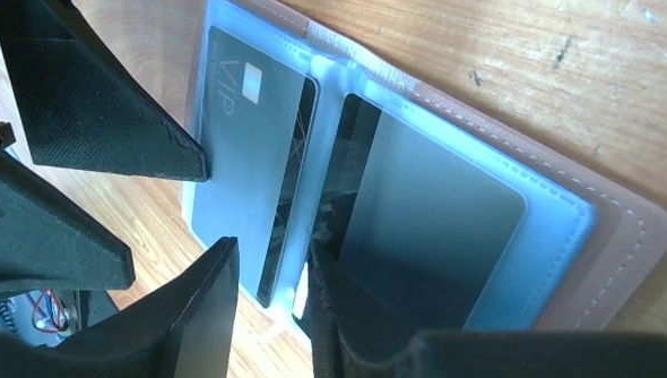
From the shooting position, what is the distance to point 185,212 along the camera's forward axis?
0.206 m

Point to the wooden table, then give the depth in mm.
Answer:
[492,9], 106 mm

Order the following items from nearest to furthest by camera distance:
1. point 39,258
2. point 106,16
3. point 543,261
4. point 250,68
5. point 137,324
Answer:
point 137,324, point 543,261, point 39,258, point 250,68, point 106,16

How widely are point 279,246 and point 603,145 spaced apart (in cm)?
9.7

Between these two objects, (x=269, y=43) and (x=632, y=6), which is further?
(x=269, y=43)

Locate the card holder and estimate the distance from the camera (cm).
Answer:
(622, 235), 9.7 cm

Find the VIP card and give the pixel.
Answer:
[249, 144]

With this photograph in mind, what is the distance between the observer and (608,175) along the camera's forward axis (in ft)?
0.320

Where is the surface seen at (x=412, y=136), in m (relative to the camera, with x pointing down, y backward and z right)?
(-0.012, -0.116, 0.018)

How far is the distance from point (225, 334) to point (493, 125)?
8.0 cm

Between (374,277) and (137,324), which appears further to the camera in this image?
(374,277)

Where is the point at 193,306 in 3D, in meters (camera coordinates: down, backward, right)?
(0.022, -0.089, -0.026)

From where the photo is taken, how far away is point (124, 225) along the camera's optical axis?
0.291 m

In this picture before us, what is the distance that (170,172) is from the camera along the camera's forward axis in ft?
0.593

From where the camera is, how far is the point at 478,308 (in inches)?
4.42

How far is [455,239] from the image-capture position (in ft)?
0.369

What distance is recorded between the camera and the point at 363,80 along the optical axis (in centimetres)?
12.6

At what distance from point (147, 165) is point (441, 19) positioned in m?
0.120

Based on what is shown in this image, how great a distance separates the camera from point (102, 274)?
12.4cm
